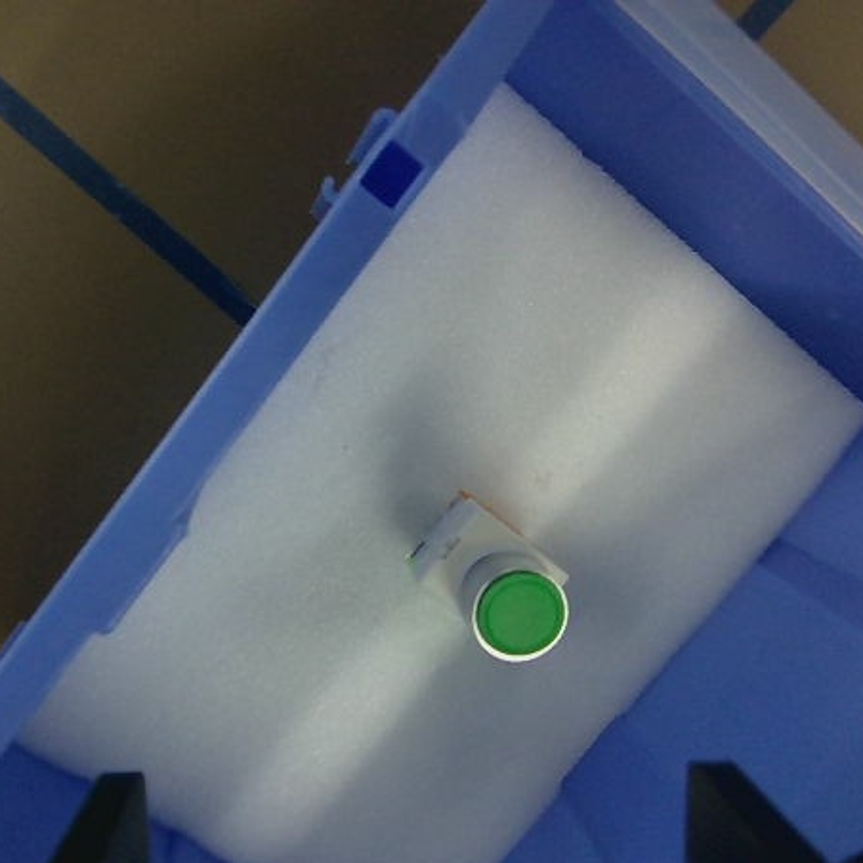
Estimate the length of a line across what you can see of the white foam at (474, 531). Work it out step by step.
Actual size ≈ 28.0 cm
Edges: (230, 859), (685, 248)
Size in the image = √((685 - 230)² + (859 - 248)²) = 762 px
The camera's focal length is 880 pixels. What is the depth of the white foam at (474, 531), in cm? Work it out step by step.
Distance = focal length × actual size / size in the image = 880 × 28.0 / 762 = 32.3 cm
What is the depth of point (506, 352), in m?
0.304
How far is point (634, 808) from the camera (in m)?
0.312
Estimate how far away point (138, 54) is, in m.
0.278
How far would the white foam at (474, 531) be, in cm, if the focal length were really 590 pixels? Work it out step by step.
Distance = focal length × actual size / size in the image = 590 × 28.0 / 762 = 21.7 cm
